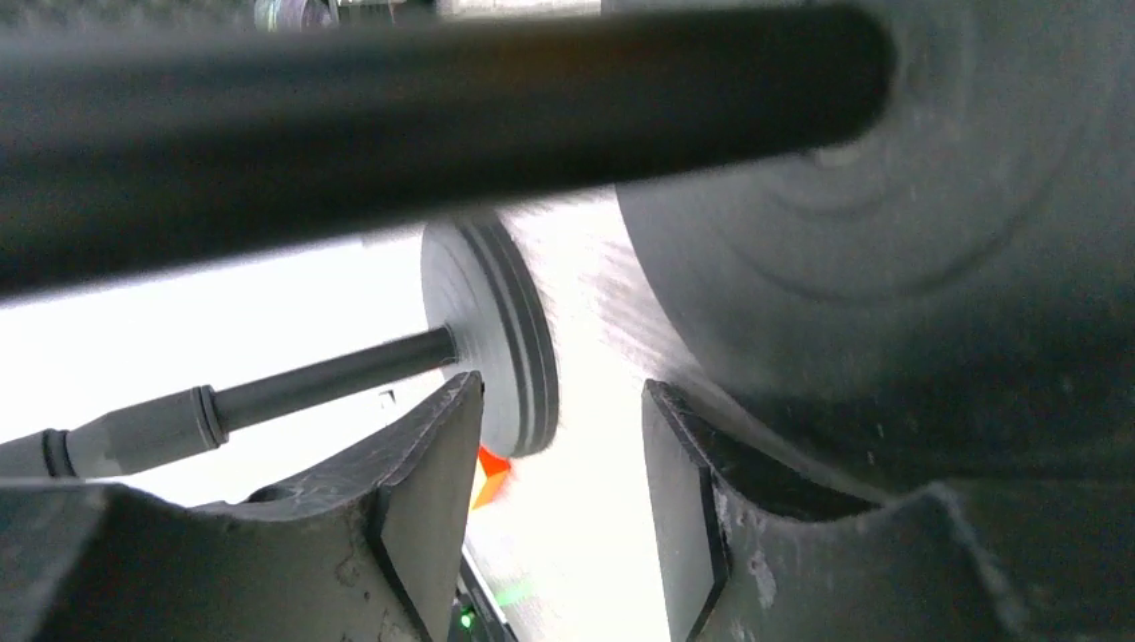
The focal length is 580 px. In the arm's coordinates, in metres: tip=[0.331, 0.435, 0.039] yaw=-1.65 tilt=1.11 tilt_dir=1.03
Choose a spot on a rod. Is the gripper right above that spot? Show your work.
Rod: at (341, 377)
Spot straight below the gripper: (624, 368)
Offset right in the image: about -0.090 m
Offset up in the image: about -0.034 m
Image right, in the arm's axes = (cos(yaw), sin(yaw)) = (cos(-1.65), sin(-1.65)) = (-0.079, -0.997)
Image up, in the arm's axes = (-sin(yaw), cos(yaw)) = (0.997, -0.079)
Move = offset right * image right + offset up * image up = -0.090 * (-0.079, -0.997) + (-0.034) * (0.997, -0.079) = (-0.027, 0.092) m
New position = tip + move = (0.331, 0.435) + (-0.027, 0.092) = (0.304, 0.527) m
Distance to move = sqrt((-0.027)^2 + 0.092^2) = 0.096 m
Lined up (within 0.02 m)? 0.096 >= 0.02, so no
